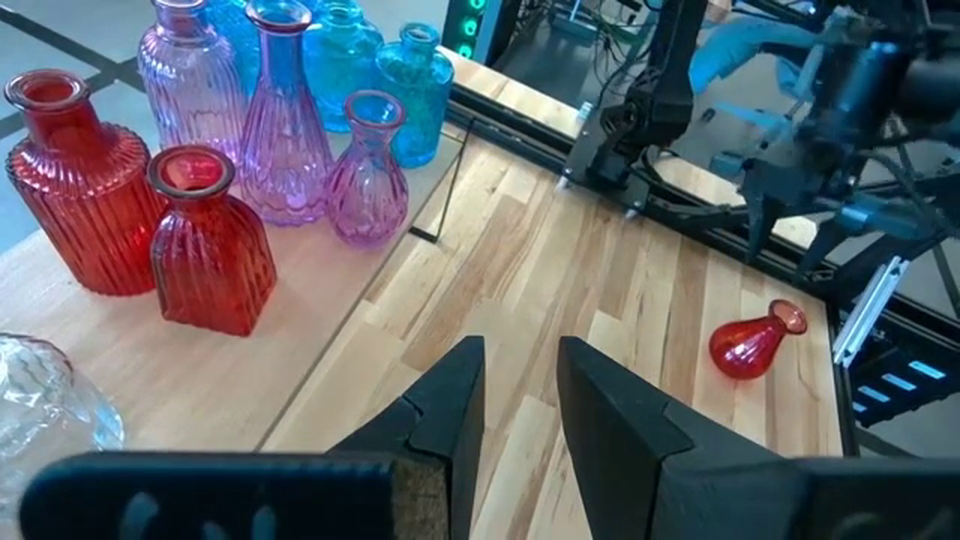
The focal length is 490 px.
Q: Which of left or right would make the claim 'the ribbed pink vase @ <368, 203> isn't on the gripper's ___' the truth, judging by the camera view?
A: Right.
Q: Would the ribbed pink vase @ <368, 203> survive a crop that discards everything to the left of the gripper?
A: No.
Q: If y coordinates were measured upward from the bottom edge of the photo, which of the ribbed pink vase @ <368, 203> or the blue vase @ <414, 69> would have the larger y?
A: The blue vase.
